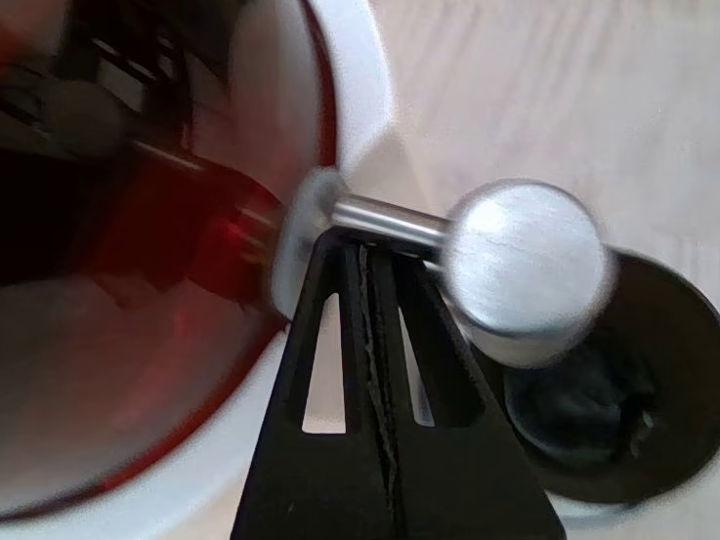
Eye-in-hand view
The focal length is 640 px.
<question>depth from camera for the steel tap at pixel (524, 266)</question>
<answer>About 0.110 m.</answer>
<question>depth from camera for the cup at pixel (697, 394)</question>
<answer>About 0.199 m.</answer>
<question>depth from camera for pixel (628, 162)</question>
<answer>About 0.388 m.</answer>
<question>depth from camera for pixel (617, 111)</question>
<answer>About 0.399 m.</answer>
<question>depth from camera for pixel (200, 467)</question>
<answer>About 0.144 m.</answer>
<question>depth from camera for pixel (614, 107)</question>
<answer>About 0.400 m.</answer>
